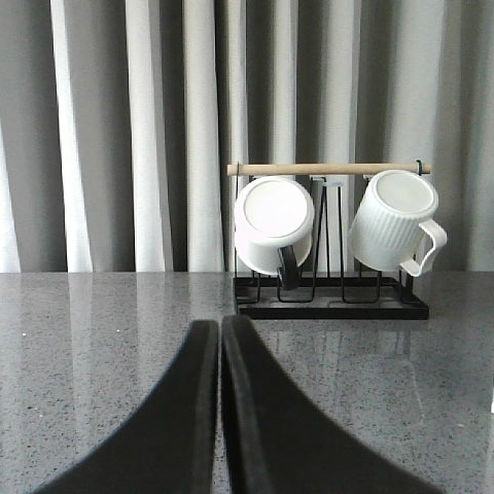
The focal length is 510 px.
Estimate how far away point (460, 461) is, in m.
0.336
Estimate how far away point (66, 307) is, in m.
0.630
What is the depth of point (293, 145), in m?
0.763
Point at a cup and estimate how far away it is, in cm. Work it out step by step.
Location: (392, 220)
Endpoints: (384, 269), (421, 177)
Size in the image = sqrt((421 - 384)^2 + (269 - 177)^2) = 99 px
Physical size ≈ 11.5 cm
Distance from the camera = focal length * physical size / size in the image = 510 * 11.5 / 99 = 59.2 cm
